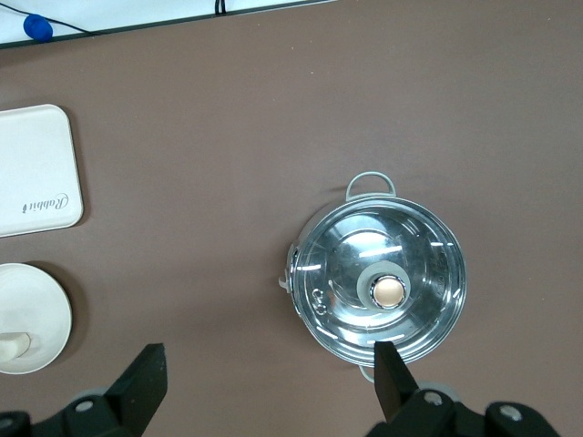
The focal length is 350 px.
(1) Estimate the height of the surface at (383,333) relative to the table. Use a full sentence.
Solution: Measured up from the table, the surface at (383,333) is at 6.9 cm.
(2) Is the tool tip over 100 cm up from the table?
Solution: Nope.
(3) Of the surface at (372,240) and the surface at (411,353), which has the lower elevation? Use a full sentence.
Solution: Of the surface at (372,240) and the surface at (411,353), the surface at (372,240) is lower.
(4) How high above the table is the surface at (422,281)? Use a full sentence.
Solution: The surface at (422,281) is 6.7 cm above the table.
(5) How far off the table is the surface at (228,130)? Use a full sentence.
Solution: The surface at (228,130) is 0.0 cm above the table.
